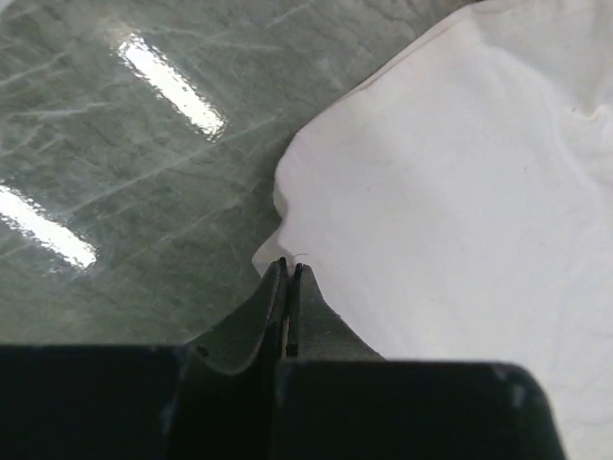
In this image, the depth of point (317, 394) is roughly 3.2 centimeters.
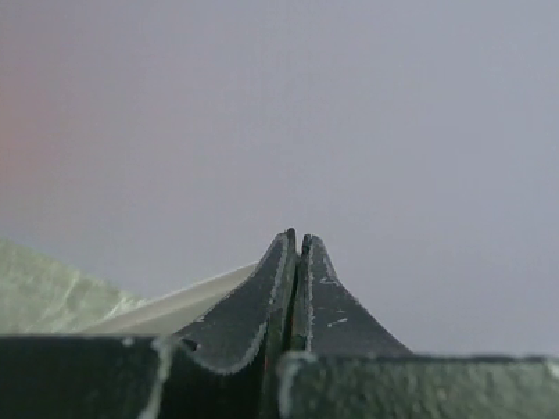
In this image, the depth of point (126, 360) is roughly 3.5 centimeters.
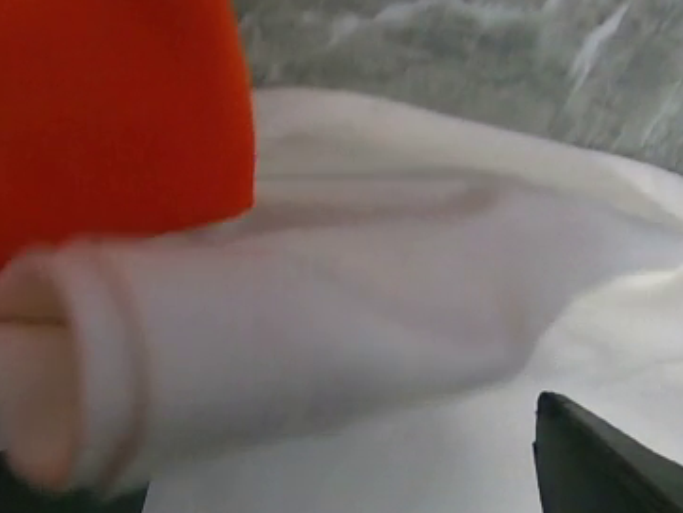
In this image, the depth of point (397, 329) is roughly 14.6 centimeters.
